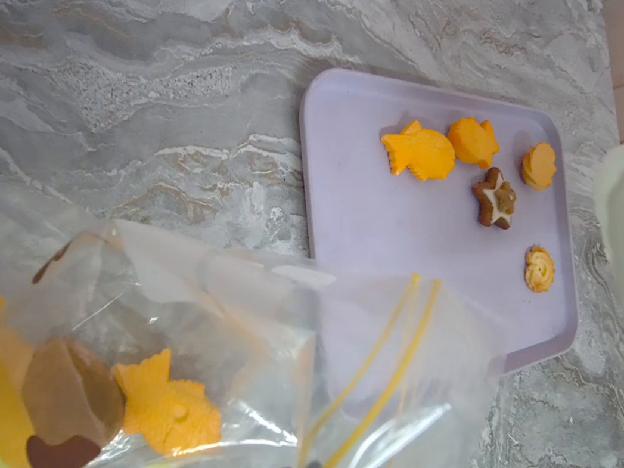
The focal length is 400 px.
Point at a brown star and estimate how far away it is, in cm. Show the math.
Pixel: (496, 197)
Endpoints: (489, 168), (501, 227)
Apparent size = sqrt((501 - 489)^2 + (227 - 168)^2) = 60 px
Physical size ≈ 4.9 cm
Depth = focal length * physical size / apparent size = 400 * 4.9 / 60 = 32.7 cm
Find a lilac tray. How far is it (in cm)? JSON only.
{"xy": [385, 224], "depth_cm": 29.2}
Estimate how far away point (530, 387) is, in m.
0.375
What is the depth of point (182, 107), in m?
0.222
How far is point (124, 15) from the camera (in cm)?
20.9
